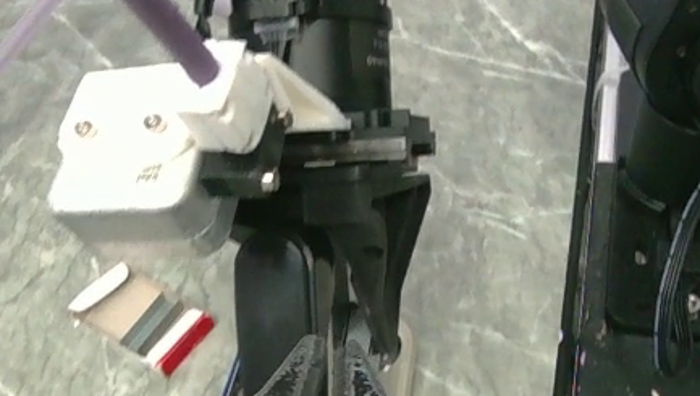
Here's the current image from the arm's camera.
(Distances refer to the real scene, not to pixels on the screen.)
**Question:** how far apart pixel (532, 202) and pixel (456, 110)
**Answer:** 94 millimeters

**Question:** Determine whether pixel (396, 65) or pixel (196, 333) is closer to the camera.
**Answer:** Pixel (196, 333)

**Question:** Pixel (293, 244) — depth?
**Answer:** 230 millimeters

